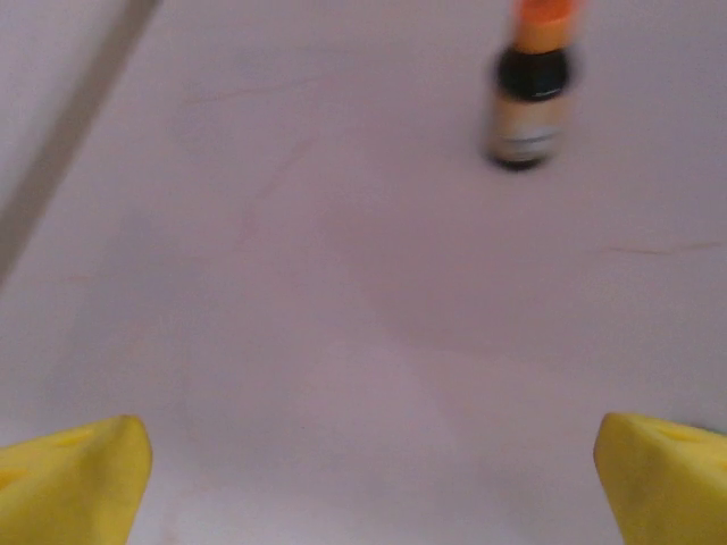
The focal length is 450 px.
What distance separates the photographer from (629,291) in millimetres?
244

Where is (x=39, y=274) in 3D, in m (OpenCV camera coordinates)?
(-0.244, 0.002, 0.331)

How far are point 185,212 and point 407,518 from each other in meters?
0.25

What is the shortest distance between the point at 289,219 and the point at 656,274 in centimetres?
22.5

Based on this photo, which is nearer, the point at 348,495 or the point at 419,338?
the point at 348,495

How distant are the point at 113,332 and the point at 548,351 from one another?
27.3 centimetres

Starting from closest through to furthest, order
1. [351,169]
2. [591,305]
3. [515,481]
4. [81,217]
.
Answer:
[515,481] < [591,305] < [351,169] < [81,217]

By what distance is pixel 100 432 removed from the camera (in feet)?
0.27

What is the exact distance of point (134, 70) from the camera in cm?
41.3

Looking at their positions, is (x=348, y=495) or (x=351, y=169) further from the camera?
(x=351, y=169)

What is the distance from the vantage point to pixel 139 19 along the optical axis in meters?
0.45

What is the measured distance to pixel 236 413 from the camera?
0.26 m

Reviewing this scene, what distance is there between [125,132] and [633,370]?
1.351ft

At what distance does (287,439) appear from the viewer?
0.805ft

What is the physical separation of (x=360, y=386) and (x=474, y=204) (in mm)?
134

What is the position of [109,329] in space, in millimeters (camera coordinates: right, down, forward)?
(-171, 39, 299)

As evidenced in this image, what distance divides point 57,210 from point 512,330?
35.7 centimetres

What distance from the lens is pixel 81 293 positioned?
0.32 metres

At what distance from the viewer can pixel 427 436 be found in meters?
0.23

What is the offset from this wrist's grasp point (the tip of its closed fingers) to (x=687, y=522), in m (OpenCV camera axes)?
(0.049, 0.004, -0.025)

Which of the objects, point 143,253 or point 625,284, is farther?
point 143,253

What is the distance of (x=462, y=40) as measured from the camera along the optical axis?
0.35 m

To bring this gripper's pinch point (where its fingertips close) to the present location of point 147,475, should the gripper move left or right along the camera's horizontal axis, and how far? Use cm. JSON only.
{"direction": "left", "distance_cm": 4.8}

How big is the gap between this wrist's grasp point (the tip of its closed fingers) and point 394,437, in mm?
152

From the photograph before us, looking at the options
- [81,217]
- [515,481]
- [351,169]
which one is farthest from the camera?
[81,217]

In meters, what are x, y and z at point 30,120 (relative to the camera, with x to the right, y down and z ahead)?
(-0.299, -0.135, 0.395)

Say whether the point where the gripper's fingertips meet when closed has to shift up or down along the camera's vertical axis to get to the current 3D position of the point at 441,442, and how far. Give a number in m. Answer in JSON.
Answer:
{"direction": "down", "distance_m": 0.053}
